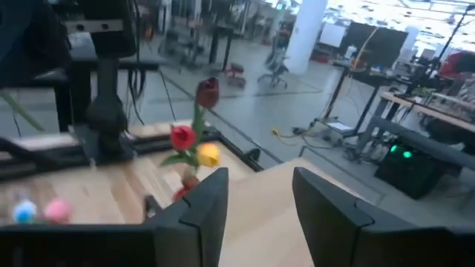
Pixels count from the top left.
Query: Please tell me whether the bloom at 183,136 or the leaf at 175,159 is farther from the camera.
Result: the leaf
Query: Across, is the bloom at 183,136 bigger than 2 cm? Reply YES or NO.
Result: YES
